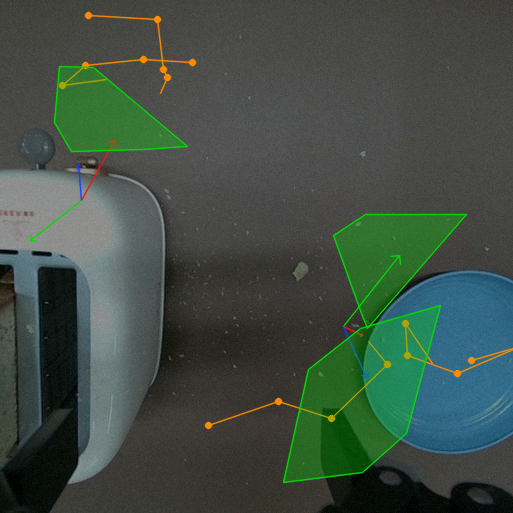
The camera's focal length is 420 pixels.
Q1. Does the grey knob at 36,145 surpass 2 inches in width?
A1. no

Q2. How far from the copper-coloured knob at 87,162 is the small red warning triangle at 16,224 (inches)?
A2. 4.8

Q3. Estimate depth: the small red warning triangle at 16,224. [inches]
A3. 10.1

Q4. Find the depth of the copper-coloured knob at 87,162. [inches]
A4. 14.2

